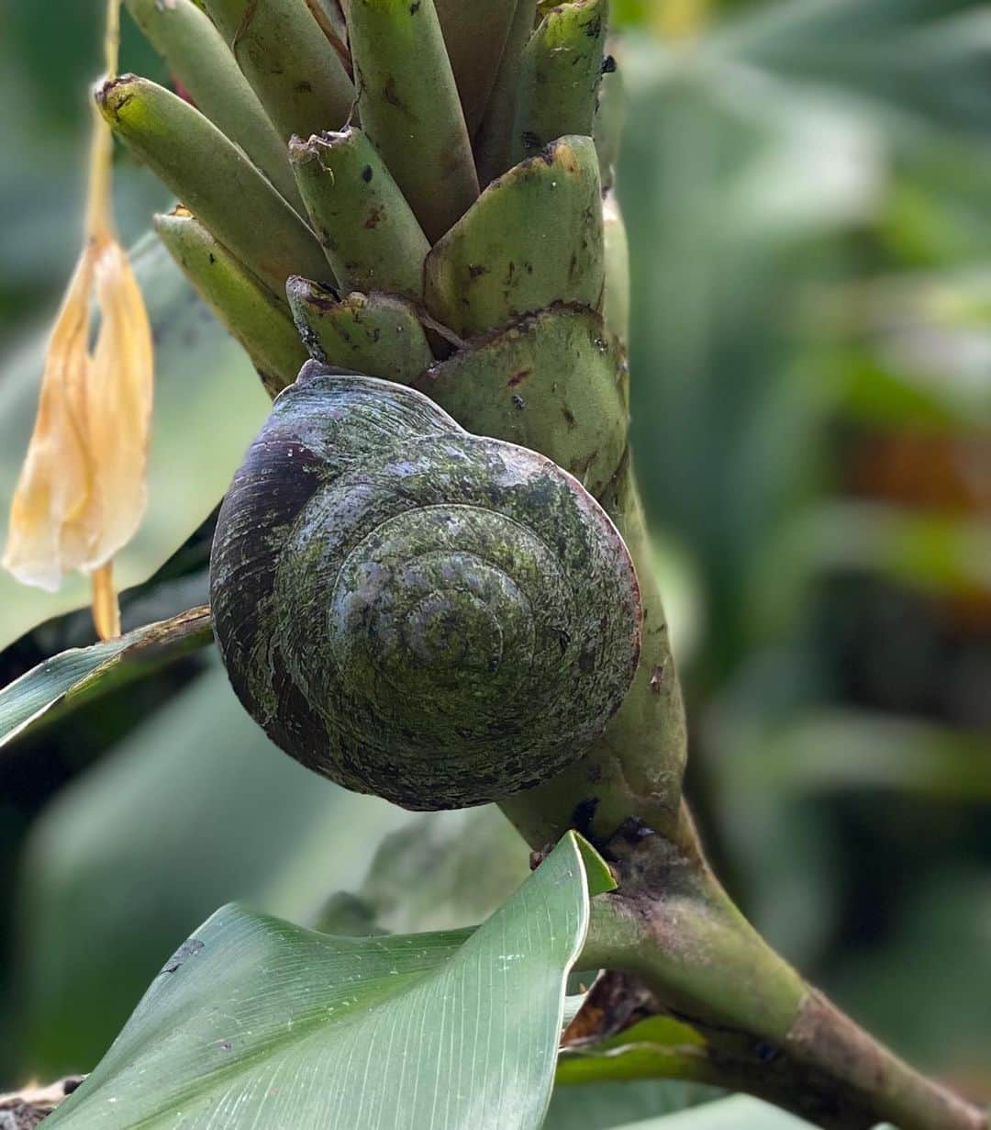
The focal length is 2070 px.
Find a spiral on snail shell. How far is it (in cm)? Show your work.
Location: (417, 597)
Edges: (251, 448), (586, 749)
Size in the image = sqrt((586 - 251)^2 + (749 - 448)^2) = 450 px
Physical size ≈ 5.5 cm
Depth = focal length * physical size / size in the image = 2070 * 5.5 / 450 = 25.3 cm
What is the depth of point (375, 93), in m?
0.249
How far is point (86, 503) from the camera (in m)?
0.319
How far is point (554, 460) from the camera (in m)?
0.258
